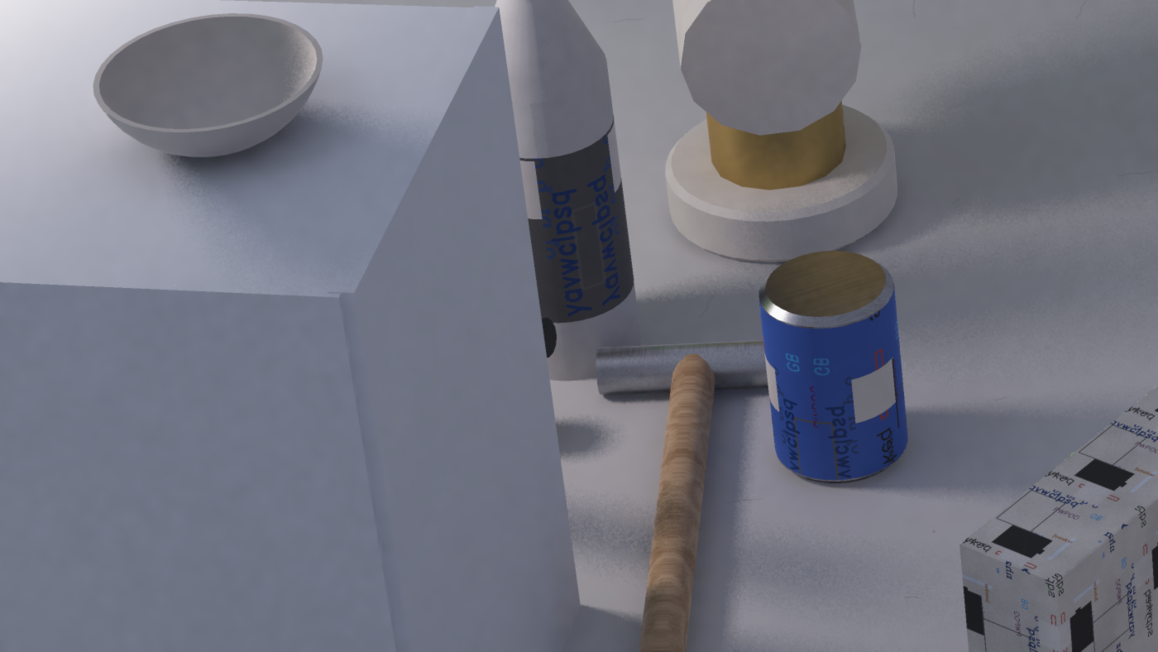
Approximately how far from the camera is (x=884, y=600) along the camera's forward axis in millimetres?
2743

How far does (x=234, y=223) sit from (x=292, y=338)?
7.6cm

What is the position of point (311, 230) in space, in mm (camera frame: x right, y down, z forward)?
(-125, -45, 2411)

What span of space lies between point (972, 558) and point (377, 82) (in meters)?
0.41

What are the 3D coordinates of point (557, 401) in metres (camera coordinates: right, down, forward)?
(-0.013, 0.043, 2.936)

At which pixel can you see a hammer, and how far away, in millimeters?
(679, 461), 2828 millimeters

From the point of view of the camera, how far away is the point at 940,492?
2820 millimetres

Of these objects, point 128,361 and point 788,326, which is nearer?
point 128,361

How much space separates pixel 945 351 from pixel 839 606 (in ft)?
0.81

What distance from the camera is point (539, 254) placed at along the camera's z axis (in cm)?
290.8

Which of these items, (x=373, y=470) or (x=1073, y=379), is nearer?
(x=373, y=470)

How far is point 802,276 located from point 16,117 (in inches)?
19.50

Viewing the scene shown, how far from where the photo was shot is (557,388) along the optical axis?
294.8 centimetres

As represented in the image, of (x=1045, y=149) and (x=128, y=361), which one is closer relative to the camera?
(x=128, y=361)

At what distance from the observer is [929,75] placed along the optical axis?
3.19m

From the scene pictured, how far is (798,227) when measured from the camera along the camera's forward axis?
118.77 inches

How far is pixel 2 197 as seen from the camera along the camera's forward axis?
8.096 feet

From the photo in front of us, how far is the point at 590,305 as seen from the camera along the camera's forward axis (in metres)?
2.93

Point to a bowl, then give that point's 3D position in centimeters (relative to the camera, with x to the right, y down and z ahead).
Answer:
(209, 83), at (-18.1, -11.9, 252.4)
